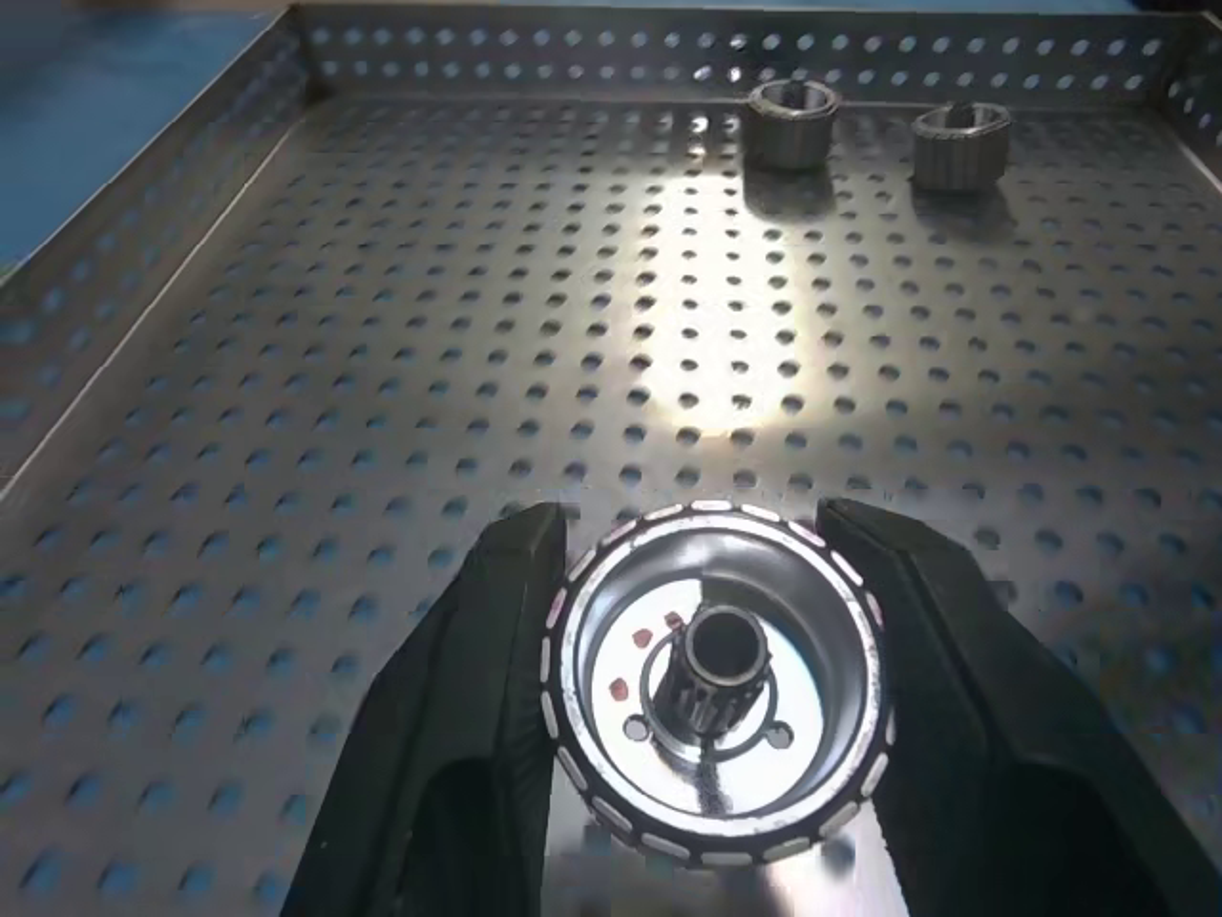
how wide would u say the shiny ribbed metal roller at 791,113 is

approx. 3.5 centimetres

